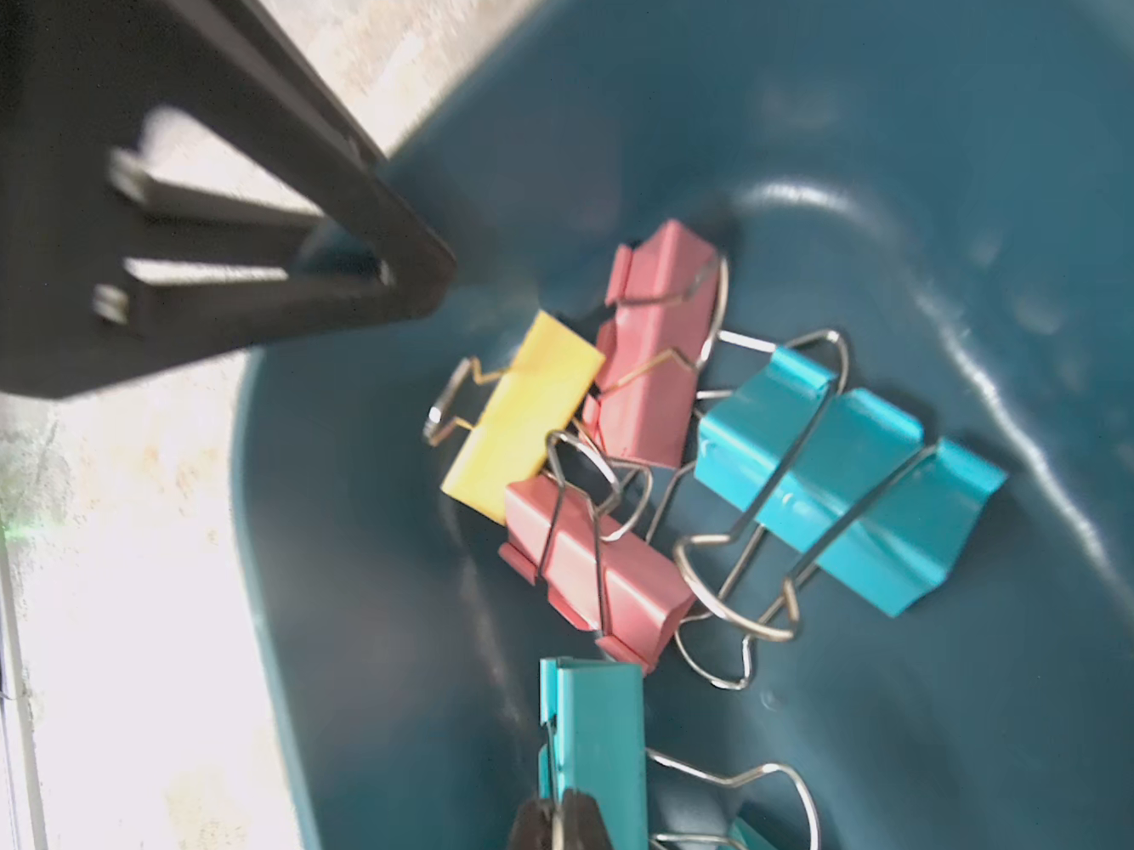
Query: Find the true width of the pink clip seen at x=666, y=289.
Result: 2.8 cm
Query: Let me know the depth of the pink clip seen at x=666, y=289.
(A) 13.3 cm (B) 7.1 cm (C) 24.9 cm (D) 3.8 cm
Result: (A) 13.3 cm
